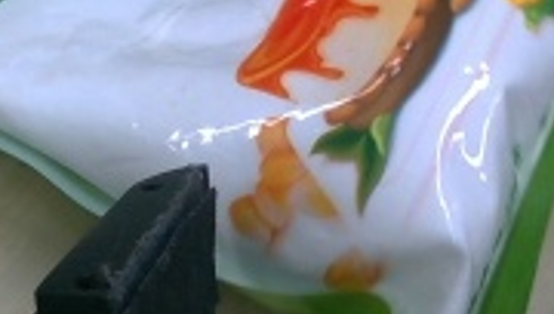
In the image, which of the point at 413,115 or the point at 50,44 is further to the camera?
the point at 50,44

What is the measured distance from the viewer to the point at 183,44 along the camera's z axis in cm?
13.1

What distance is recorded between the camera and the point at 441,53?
0.383 ft

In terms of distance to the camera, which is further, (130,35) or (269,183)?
(130,35)

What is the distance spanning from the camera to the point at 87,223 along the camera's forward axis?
151mm

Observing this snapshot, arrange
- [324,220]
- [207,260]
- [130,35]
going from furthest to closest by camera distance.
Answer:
1. [130,35]
2. [324,220]
3. [207,260]

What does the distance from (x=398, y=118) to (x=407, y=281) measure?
0.027 m

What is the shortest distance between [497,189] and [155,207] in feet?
0.196

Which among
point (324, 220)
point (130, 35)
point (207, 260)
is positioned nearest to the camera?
point (207, 260)

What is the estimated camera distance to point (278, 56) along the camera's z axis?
0.399 feet

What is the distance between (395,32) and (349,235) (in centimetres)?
3.8

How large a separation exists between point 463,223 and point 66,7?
0.303 feet

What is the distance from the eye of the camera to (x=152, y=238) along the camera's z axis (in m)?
0.073

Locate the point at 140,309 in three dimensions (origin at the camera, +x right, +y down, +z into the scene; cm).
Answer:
(-1.3, 1.5, 6.8)

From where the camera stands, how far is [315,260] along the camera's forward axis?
0.363 feet

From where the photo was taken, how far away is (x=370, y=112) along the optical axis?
112 millimetres

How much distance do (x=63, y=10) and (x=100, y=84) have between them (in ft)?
0.094

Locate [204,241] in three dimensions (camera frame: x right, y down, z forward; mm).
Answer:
(-9, 11, 85)

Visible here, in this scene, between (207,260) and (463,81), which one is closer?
(207,260)

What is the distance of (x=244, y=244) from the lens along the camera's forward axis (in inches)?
4.36

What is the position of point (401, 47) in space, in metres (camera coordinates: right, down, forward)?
(0.022, -0.019, 0.117)

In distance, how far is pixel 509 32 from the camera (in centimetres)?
12.1
